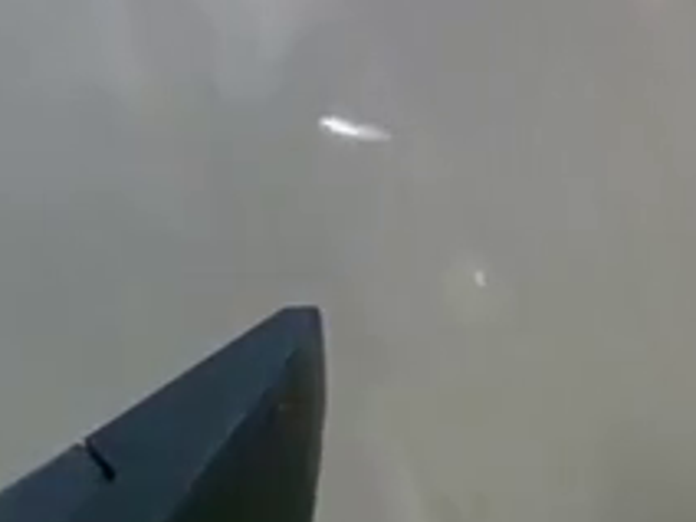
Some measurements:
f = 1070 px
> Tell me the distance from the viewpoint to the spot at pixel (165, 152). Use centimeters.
The camera is 26.4 cm from the spot at pixel (165, 152).
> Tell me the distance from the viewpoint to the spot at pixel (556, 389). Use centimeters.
The camera is 20.8 cm from the spot at pixel (556, 389).
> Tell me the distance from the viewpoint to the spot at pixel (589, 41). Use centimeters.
The camera is 23.2 cm from the spot at pixel (589, 41).
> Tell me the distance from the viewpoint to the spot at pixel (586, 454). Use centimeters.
The camera is 20.2 cm from the spot at pixel (586, 454).
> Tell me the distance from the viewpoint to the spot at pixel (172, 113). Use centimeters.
The camera is 26.7 cm from the spot at pixel (172, 113).
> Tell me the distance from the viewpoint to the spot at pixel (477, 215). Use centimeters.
The camera is 22.8 cm from the spot at pixel (477, 215).
